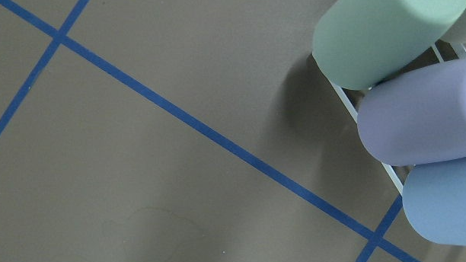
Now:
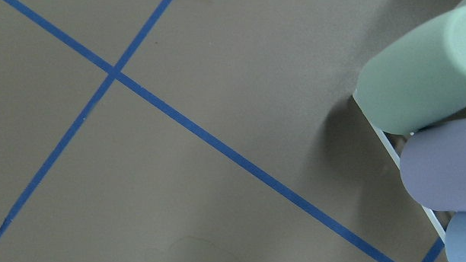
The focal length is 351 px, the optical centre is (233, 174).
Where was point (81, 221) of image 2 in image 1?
[33, 196]
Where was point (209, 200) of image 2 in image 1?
[167, 168]
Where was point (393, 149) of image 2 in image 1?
[351, 105]
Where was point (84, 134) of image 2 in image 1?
[30, 104]
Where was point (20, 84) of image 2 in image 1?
out of view
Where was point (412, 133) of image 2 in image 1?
[369, 88]
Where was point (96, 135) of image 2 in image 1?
[43, 105]
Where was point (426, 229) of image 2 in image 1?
[387, 187]
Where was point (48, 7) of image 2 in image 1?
out of view
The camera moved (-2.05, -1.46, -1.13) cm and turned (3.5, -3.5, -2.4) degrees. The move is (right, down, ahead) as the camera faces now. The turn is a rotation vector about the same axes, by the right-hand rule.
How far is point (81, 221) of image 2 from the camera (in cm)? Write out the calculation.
Match in image 1: (33, 196)
Lens distortion: small
Corrected for the turn = (33, 196) rotated by (-3.5, 3.5, 2.4) degrees = (58, 209)
Disparity in x = 58 − 81 = -23 px
Pixels from centre = 58 − 233 = -175 px
Depth = (focal length × move right − pixels from centre × move ahead) / disparity = (351 × (-2.05) − (-175) × (-1.13)) / (-23) = (-719.55 − 197.75) / (-23) = -917.3 / (-23) = 39.9 cm
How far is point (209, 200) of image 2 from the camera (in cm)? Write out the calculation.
Match in image 1: (167, 168)
Lens distortion: small
Corrected for the turn = (167, 168) rotated by (-3.5, 3.5, 2.4) degrees = (189, 187)
Disparity in x = 189 − 209 = -20 px
Pixels from centre = 189 − 233 = -44 px
Depth = (focal length × move right − pixels from centre × move ahead) / disparity = (351 × (-2.05) − (-44) × (-1.13)) / (-20) = (-719.55 − 49.72) / (-20) = -769.27 / (-20) = 38.5 cm
